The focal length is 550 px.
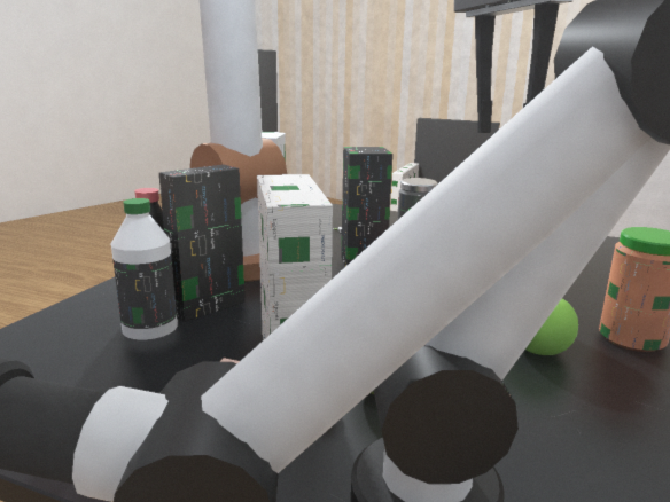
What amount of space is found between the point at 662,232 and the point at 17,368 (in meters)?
0.702

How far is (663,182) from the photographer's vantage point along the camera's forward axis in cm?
222.3

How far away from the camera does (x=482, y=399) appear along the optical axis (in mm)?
346

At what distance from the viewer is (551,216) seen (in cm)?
31.1

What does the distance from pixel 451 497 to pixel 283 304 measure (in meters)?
0.239

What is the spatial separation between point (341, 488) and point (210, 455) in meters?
0.200

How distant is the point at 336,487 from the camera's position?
0.458 metres

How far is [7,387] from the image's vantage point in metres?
0.352

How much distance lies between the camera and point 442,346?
36.1cm

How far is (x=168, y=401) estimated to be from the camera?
34.9 centimetres

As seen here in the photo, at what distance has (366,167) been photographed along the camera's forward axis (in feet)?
2.899

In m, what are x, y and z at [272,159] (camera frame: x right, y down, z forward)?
(-0.098, -0.143, 0.876)

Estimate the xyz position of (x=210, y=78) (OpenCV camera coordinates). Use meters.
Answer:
(-0.182, -0.253, 0.821)
